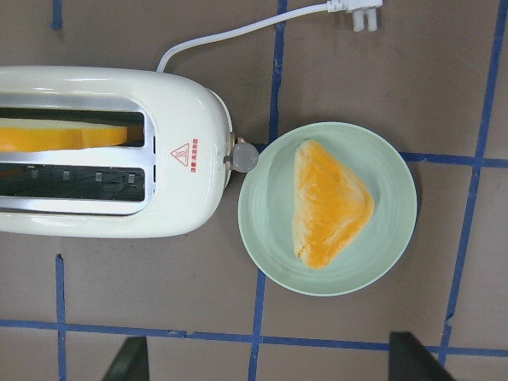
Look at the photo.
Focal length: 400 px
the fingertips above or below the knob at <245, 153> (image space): Below
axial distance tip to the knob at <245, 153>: 6.7 in
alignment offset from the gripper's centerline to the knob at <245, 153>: Left by 0.2 in, up by 3.0 in
